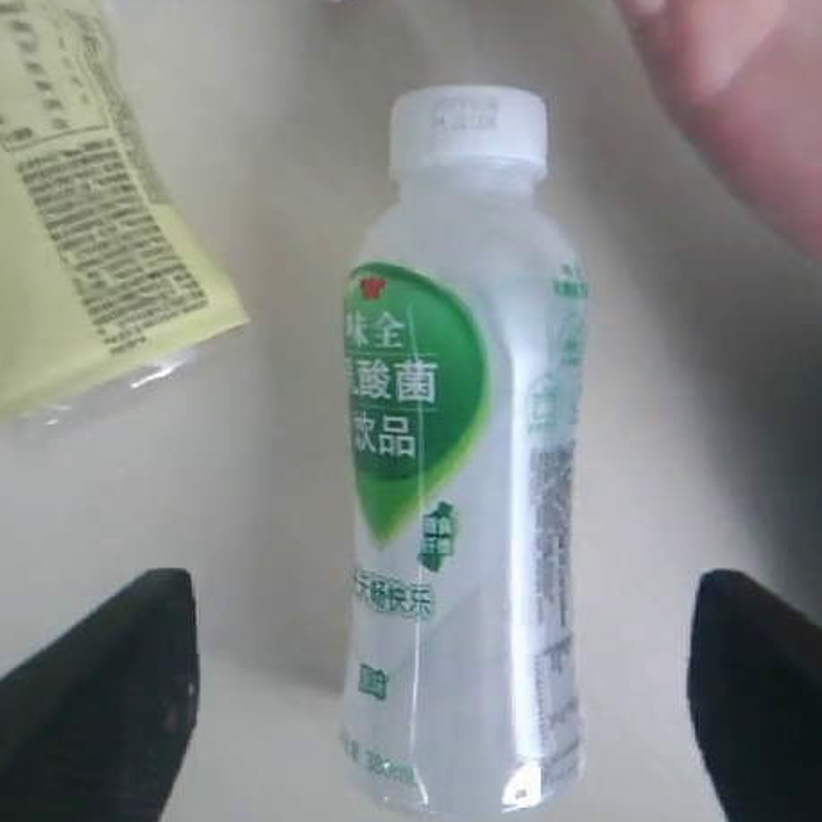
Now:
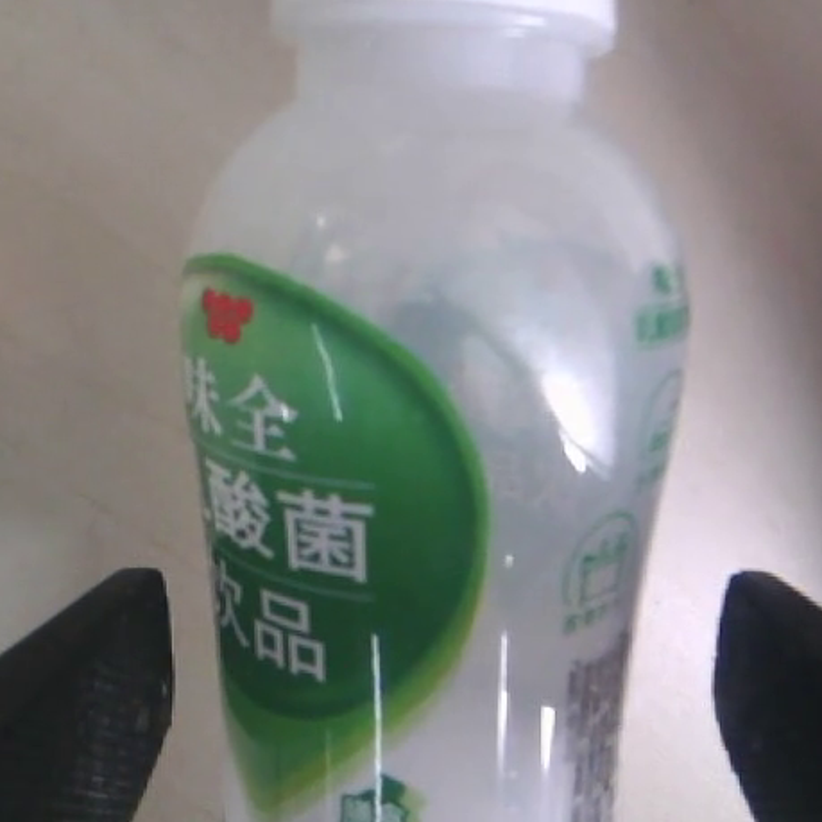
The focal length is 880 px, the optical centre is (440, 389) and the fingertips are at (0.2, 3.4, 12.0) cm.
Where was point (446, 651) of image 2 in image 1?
[471, 434]
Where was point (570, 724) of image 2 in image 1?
[531, 483]
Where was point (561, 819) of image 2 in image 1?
[530, 537]
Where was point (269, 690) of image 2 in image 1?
[385, 469]
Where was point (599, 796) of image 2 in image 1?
[551, 534]
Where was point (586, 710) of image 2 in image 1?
[540, 479]
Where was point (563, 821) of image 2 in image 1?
[531, 538]
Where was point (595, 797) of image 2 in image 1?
[549, 533]
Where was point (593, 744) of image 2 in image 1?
[545, 500]
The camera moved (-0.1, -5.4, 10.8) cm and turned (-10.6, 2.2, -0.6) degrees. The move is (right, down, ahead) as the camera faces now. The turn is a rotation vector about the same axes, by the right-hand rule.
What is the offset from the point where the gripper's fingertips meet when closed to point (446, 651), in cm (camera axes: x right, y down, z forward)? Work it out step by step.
In image 1: (471, 434)
Lens distortion: small
Without the rotation = (471, 434) rotated by (10.6, -2.2, 0.6) degrees = (438, 271)
Shift in y = 271 - 651 = -380 px
Pixels from centre = 271 - 389 = -118 px
Depth = (focal length * move down - pixels from centre * move ahead) / shift = (880 * (-5.4) - (-118) * 10.8) / (-380) = (-4752 - (-1274.4)) / (-380) = -3477.6 / (-380) = 9.2 cm
Right of the camera = (x - centre x) * depth / focal length = (446 - 440) * 9.2 / 880 = 0.1 cm
Down from the camera = (y - centre y) * depth / focal length = (651 - 389) * 9.2 / 880 = 2.7 cm
Offset = (right, down, depth) - fingertips = (0.1, 2.7, 9.2) - (0.2, 3.4, 12.0) = (-0.1, -0.7, -2.8) cm
Between the fingers? maybe
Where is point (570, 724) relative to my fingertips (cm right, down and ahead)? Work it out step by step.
In image 1: (531, 483)
Lens distortion: small
Without the rotation = (531, 483) rotated by (10.6, -2.2, 0.6) degrees = (497, 320)
Shift in y = 320 - 724 = -404 px
Pixels from centre = 320 - 389 = -69 px
Depth = (focal length * move down - pixels from centre * move ahead) / shift = (880 * (-5.4) - (-69) * 10.8) / (-404) = (-4752 - (-745.2)) / (-404) = -4006.8 / (-404) = 9.9 cm
Right of the camera = (x - centre x) * depth / focal length = (570 - 440) * 9.9 / 880 = 1.5 cm
Down from the camera = (y - centre y) * depth / focal length = (724 - 389) * 9.9 / 880 = 3.8 cm
Offset = (right, down, depth) - fingertips = (1.5, 3.8, 9.9) - (0.2, 3.4, 12.0) = (1.3, 0.4, -2.1) cm
Between the fingers? yes
